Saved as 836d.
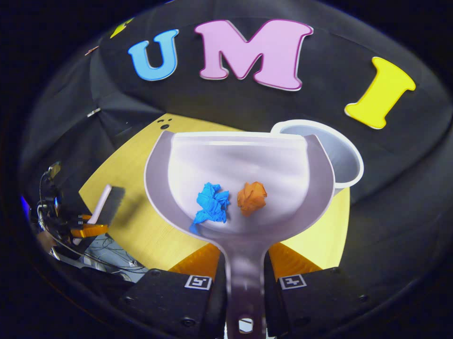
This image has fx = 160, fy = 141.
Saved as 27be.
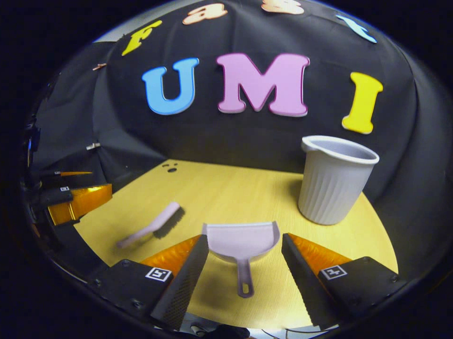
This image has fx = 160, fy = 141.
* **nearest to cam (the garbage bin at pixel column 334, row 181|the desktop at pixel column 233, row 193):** garbage bin
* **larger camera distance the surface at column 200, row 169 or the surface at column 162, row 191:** surface at column 200, row 169
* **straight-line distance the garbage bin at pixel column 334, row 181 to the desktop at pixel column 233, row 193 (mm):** 398
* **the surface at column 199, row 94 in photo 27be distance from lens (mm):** 569
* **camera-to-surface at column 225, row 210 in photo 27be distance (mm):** 521
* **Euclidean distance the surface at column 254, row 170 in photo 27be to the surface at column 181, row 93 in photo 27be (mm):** 549
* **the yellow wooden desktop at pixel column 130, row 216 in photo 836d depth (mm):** 440
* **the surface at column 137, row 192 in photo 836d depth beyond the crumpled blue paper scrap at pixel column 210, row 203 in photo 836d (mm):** 347
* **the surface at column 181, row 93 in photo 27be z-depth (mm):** 580
